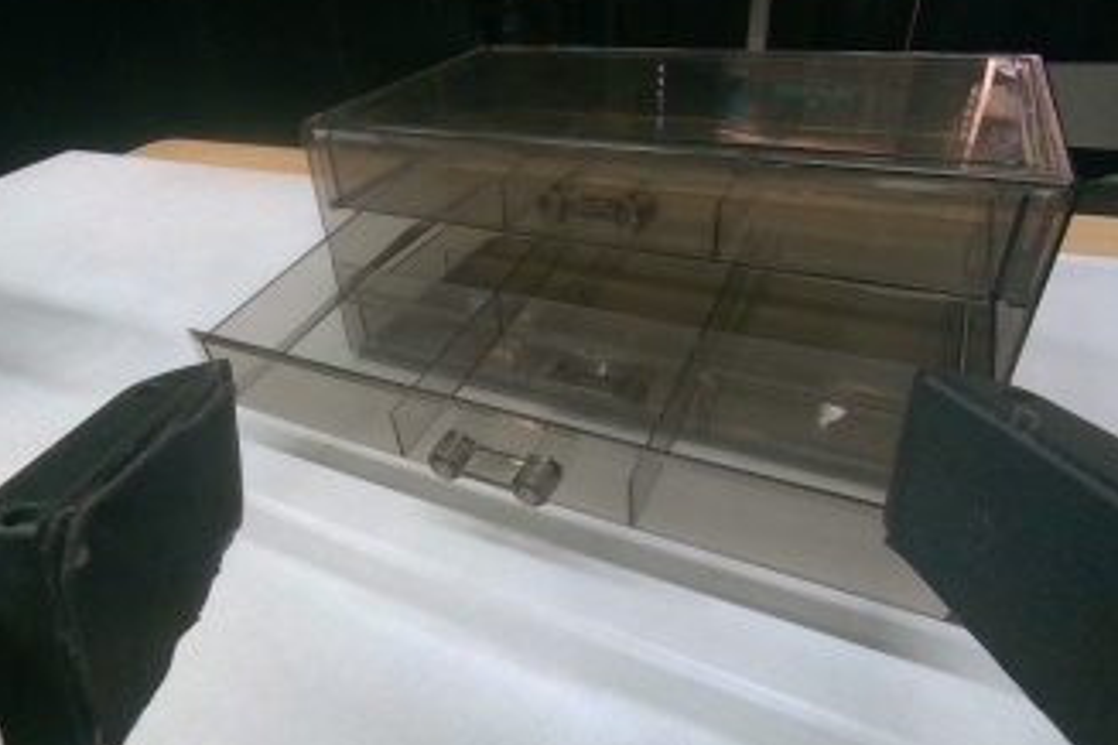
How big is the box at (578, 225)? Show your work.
Actual span ≈ 23.4 cm
Opposite edges: (307, 151), (1019, 347)
Span in the image = √((1019 - 307)² + (347 - 151)²) = 738 px
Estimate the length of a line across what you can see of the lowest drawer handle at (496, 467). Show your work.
Actual span ≈ 3.5 cm
Opposite edges: (435, 448), (555, 486)
Span in the image = √((555 - 435)² + (486 - 448)²) = 126 px
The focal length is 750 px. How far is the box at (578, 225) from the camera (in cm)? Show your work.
Depth = focal length · actual span / span in the image = 750 · 23.4 / 738 = 23.8 cm
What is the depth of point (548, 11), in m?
1.940
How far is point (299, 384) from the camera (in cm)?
22.8
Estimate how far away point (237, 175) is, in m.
0.550
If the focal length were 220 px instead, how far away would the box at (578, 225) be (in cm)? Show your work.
Depth = focal length · actual span / span in the image = 220 · 23.4 / 738 = 7.0 cm
